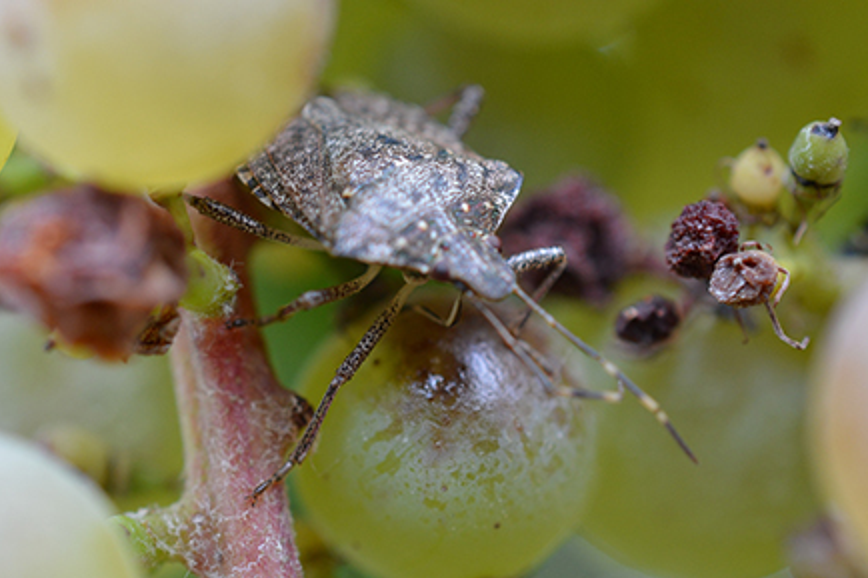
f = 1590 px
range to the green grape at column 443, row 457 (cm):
6.9
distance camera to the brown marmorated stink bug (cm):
8.1
